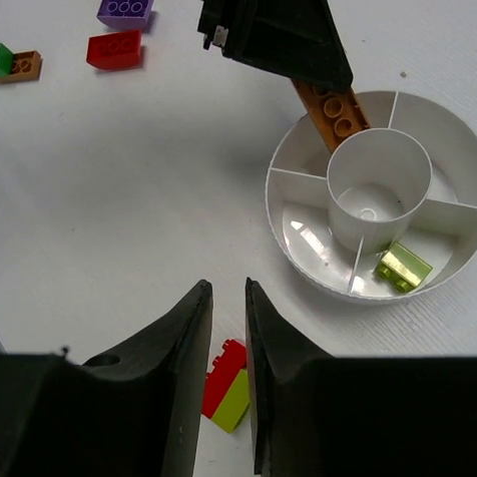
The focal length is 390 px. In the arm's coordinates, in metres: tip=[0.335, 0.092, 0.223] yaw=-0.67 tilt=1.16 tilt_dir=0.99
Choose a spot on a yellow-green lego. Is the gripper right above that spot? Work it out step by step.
Yellow-green lego: at (401, 268)
Where the gripper would land: (285, 326)
Gap right in the picture ≈ 0.090 m
Gap up in the picture ≈ 0.037 m
Picture right, in the arm's axes = (cos(yaw), sin(yaw)) = (cos(-0.67), sin(-0.67)) = (0.784, -0.621)
Picture up, in the arm's axes = (-sin(yaw), cos(yaw)) = (0.621, 0.784)
Move = gap right * picture right + gap up * picture up = 0.090 * (0.784, -0.621) + 0.037 * (0.621, 0.784) = (0.094, -0.027) m
New position = tip + move = (0.335, 0.092) + (0.094, -0.027) = (0.429, 0.065) m
Distance to move = sqrt(0.094^2 + (-0.027)^2) = 0.098 m
Lined up (within 0.02 m)? 0.098 >= 0.02, so no
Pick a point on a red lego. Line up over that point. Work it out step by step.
Red lego: at (114, 50)
Where the gripper would land: (285, 326)
Gap right in the picture ≈ -0.180 m
Gap up in the picture ≈ 0.299 m
Picture right, in the arm's axes = (cos(yaw), sin(yaw)) = (cos(-0.67), sin(-0.67)) = (0.784, -0.621)
Picture up, in the arm's axes = (-sin(yaw), cos(yaw)) = (0.621, 0.784)
Move = gap right * picture right + gap up * picture up = -0.180 * (0.784, -0.621) + 0.299 * (0.621, 0.784) = (0.045, 0.346) m
New position = tip + move = (0.335, 0.092) + (0.045, 0.346) = (0.380, 0.438) m
Distance to move = sqrt(0.045^2 + 0.346^2) = 0.349 m
Lined up before the move (within 0.02 m)? 0.349 >= 0.02, so no
